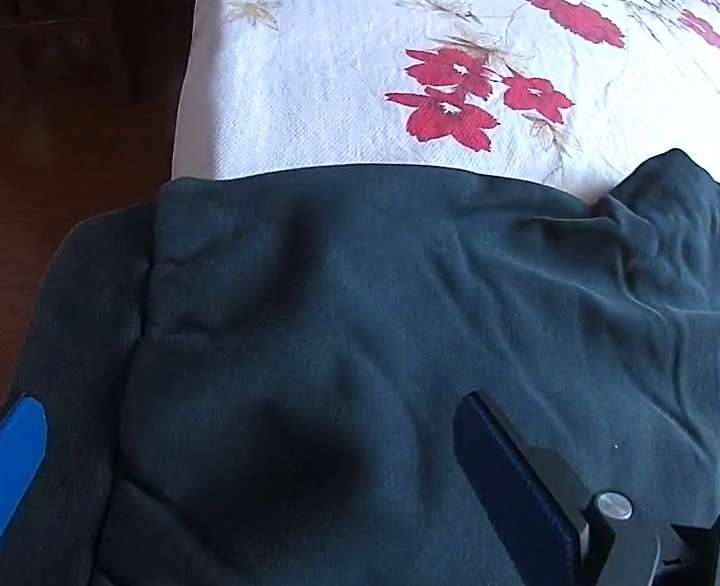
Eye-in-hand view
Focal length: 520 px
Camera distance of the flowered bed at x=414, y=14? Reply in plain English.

From the viewpoint of this photo, the flowered bed at x=414, y=14 is 0.310 meters away.

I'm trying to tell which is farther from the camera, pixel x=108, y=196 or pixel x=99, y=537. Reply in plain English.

Measured from the camera, the farther of pixel x=108, y=196 and pixel x=99, y=537 is pixel x=108, y=196.

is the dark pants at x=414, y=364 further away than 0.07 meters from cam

Yep.

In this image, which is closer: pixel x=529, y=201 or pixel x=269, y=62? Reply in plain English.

Between pixel x=529, y=201 and pixel x=269, y=62, the lens is nearest to pixel x=529, y=201.

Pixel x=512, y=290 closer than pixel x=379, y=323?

Nope.

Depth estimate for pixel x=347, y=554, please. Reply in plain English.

The distance from the camera to pixel x=347, y=554 is 0.119 meters.

